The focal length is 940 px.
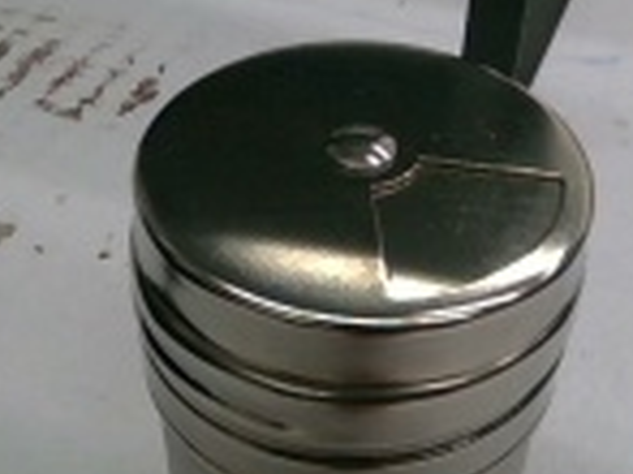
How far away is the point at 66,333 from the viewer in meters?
0.171

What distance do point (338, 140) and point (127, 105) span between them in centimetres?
15.1

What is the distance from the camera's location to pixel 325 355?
73mm

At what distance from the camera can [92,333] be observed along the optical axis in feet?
0.561

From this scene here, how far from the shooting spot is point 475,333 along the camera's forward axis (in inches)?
2.85

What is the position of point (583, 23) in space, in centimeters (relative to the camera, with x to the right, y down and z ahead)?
(7.5, -6.0, 26.1)

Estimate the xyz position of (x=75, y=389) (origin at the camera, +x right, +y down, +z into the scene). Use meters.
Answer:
(-0.041, 0.026, 0.162)

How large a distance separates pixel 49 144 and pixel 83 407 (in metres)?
0.076

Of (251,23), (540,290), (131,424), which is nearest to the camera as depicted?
(540,290)

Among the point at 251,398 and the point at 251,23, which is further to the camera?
the point at 251,23

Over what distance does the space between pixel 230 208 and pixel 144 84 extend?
0.164m

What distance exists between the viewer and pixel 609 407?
0.162 m

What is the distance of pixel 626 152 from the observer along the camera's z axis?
216 mm

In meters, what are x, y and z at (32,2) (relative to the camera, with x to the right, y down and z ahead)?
(-0.082, -0.068, 0.265)

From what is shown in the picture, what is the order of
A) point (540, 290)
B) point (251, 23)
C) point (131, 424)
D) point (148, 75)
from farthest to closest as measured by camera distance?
point (251, 23) → point (148, 75) → point (131, 424) → point (540, 290)

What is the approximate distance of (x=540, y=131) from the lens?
8.6 centimetres

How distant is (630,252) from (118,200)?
4.19 inches

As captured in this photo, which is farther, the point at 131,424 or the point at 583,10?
the point at 583,10

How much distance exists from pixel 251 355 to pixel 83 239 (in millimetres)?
123

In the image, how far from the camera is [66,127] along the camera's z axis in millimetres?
219

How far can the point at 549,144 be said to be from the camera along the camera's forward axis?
0.085 m

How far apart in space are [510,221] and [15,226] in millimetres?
139

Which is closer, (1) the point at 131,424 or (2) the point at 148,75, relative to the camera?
(1) the point at 131,424
